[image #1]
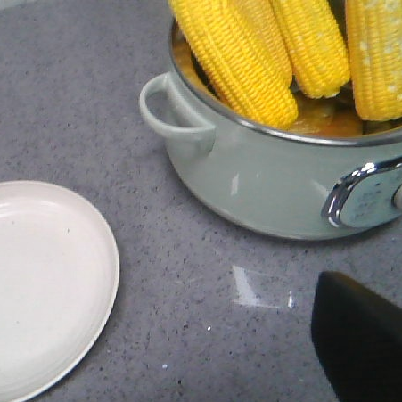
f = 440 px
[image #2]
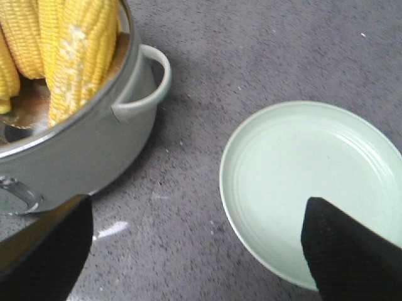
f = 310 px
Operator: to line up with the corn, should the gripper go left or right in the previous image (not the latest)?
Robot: right
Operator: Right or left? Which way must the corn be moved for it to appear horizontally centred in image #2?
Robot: right
